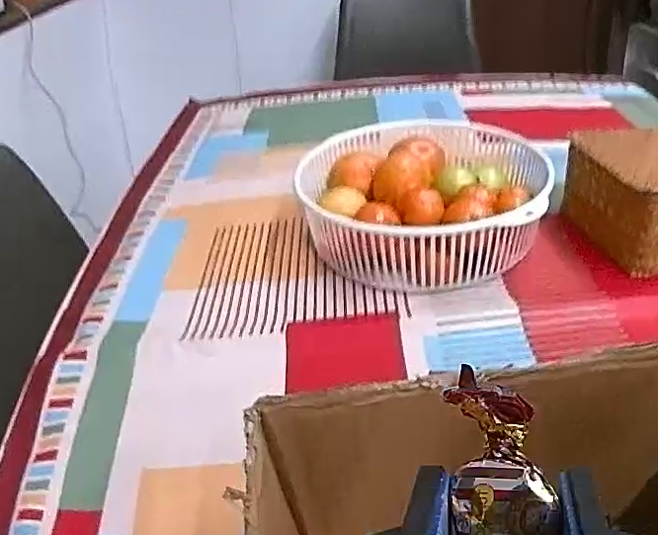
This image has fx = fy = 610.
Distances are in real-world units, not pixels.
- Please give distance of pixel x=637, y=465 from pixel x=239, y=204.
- 22.2 in
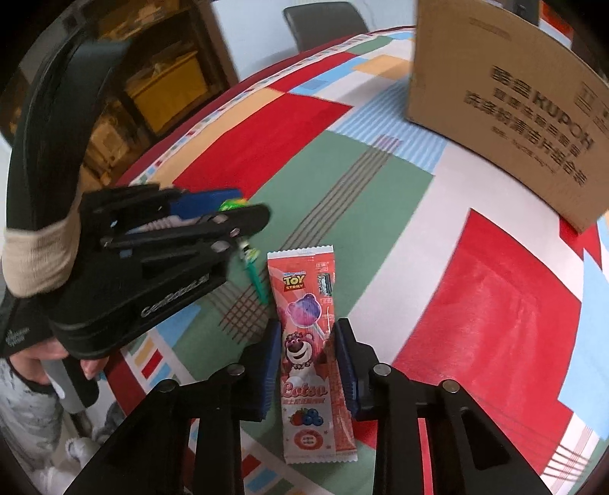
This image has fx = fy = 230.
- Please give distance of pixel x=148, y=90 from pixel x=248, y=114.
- 30.1 in
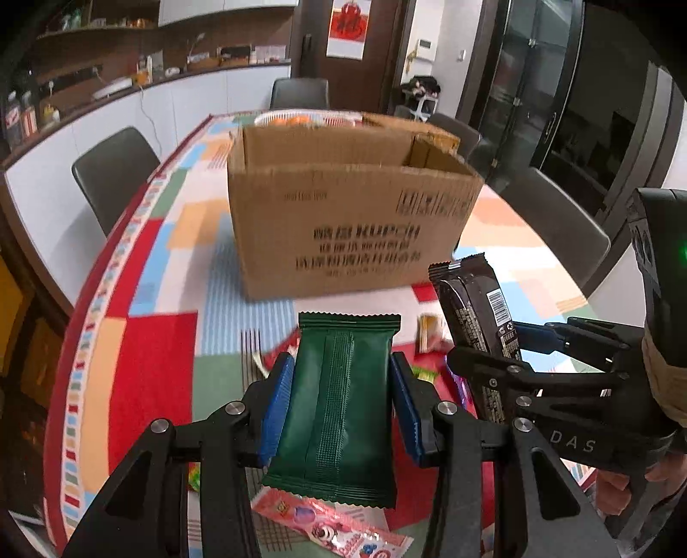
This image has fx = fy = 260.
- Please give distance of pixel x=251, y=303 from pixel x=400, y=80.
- 97.1 in
